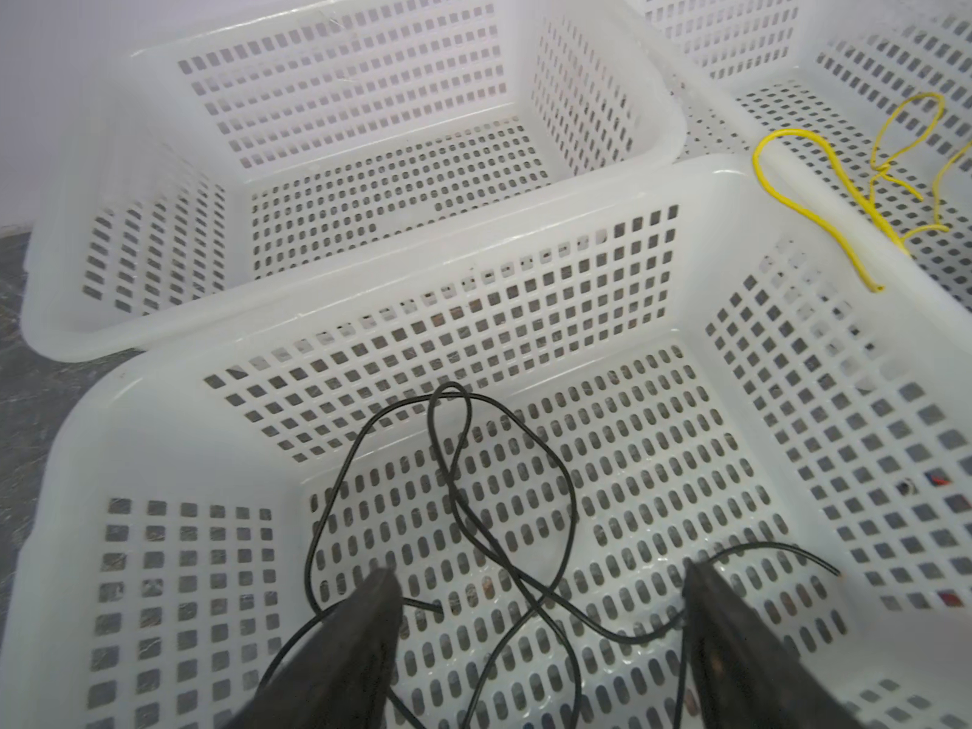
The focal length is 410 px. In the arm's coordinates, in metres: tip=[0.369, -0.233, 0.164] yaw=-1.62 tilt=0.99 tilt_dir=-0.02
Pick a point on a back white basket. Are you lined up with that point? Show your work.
Back white basket: pixel (751, 401)
Where the gripper would land, going straight down: (541, 606)
Error right in the picture ~ 0.128 m
Error up in the picture ~ 0.098 m
Picture right, in the arm's axes = (cos(yaw), sin(yaw)) = (cos(-1.62), sin(-1.62)) = (-0.049, -0.999)
Picture up, in the arm's axes = (-sin(yaw), cos(yaw)) = (0.999, -0.049)
Move = error right * picture right + error up * picture up = 0.128 * (-0.049, -0.999) + 0.098 * (0.999, -0.049) = (0.092, -0.133) m
Target = tip + move = (0.369, -0.233) + (0.092, -0.133) = (0.461, -0.366) m
Length of the move = sqrt(0.092**2 + (-0.133)**2) = 0.162 m
Lined up (within 0.02 m)? 0.162 >= 0.02, so no
